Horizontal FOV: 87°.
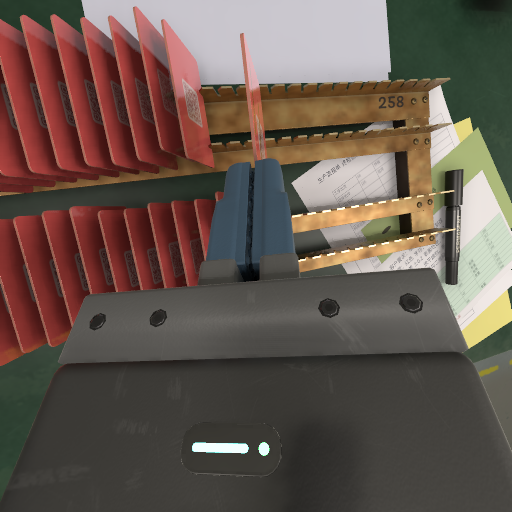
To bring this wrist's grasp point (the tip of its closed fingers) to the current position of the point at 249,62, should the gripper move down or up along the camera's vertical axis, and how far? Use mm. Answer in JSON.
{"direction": "up", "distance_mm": 63}

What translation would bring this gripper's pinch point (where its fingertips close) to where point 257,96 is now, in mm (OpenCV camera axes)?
(-1, -60, 22)

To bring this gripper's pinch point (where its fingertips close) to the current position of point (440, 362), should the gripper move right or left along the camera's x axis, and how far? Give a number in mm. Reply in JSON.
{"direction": "right", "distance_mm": 34}

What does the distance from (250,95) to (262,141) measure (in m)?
0.035

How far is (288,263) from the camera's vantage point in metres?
0.078

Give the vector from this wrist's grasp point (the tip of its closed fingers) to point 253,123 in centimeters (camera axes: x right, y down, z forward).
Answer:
(-0.3, -3.0, -0.6)

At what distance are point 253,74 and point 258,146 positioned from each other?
0.042 metres

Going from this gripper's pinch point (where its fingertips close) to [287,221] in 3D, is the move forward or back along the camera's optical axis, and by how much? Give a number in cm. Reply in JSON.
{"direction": "back", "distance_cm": 3.9}

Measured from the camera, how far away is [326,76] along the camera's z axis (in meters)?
0.282

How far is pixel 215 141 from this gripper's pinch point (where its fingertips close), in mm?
162

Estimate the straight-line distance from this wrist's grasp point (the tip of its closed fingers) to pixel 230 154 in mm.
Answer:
136

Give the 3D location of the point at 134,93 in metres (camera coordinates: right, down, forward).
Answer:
(-0.080, -0.107, 0.176)

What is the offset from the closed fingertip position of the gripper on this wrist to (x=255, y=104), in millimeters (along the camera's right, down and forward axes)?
(-2, -47, 8)

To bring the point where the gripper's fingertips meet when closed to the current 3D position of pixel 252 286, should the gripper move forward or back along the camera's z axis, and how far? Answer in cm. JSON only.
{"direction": "back", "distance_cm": 5.8}

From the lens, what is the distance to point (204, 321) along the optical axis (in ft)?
0.218

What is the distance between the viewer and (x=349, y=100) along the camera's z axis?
269mm

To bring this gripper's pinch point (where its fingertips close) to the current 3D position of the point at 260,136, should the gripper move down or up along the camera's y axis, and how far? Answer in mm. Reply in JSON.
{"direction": "up", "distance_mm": 35}

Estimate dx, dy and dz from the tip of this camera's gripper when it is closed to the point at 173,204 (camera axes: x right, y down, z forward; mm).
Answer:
(-58, -5, 54)

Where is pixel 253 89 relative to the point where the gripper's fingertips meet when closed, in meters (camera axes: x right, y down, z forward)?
(-0.003, -0.054, 0.006)

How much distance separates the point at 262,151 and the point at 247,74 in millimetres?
38
